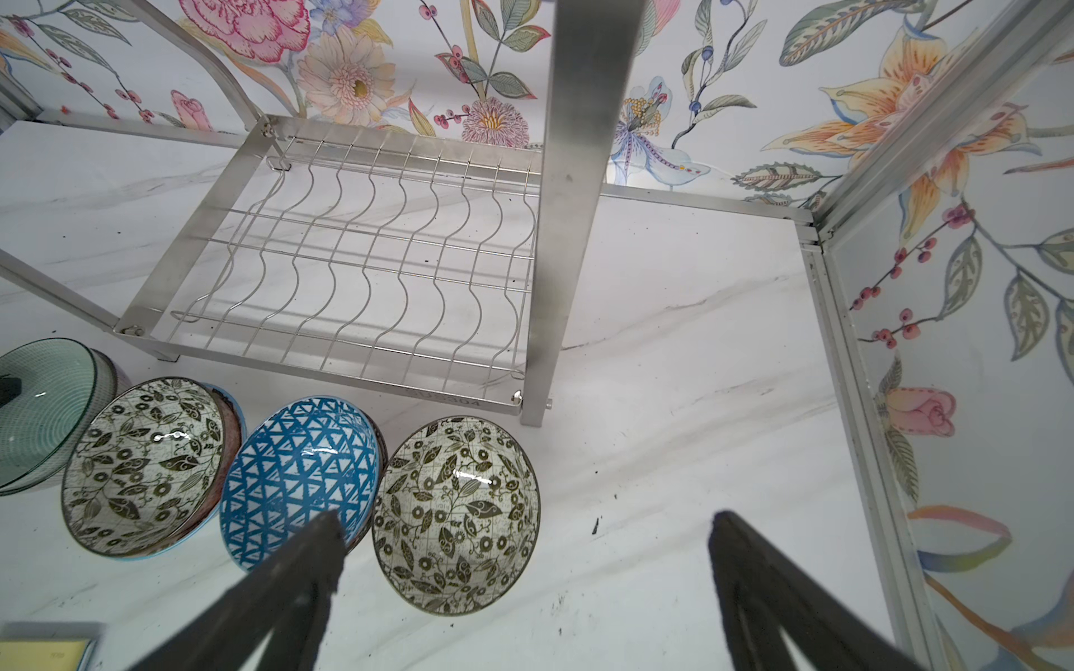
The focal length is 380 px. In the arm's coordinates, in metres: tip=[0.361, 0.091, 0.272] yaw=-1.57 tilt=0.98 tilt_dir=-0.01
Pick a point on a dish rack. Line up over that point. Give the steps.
Dish rack: pixel (397, 311)
Spot straight below the gripper: (514, 539)
Offset right in the picture ≈ -0.128 m
Offset up in the picture ≈ 0.207 m
Picture right, in the arm's axes = (cos(yaw), sin(yaw)) = (cos(-1.57), sin(-1.57)) = (0.001, -1.000)
Picture up, in the arm's axes = (-sin(yaw), cos(yaw)) = (1.000, 0.001)
Move = offset right * picture right + offset up * picture up = -0.128 * (0.001, -1.000) + 0.207 * (1.000, 0.001) = (0.207, 0.128) m
New position = tip + move = (0.361, 0.091) + (0.207, 0.128) = (0.568, 0.219) m
Distance to move = sqrt(0.207^2 + 0.128^2) = 0.243 m
Already lined up (within 0.02 m)? 0.243 >= 0.02, so no
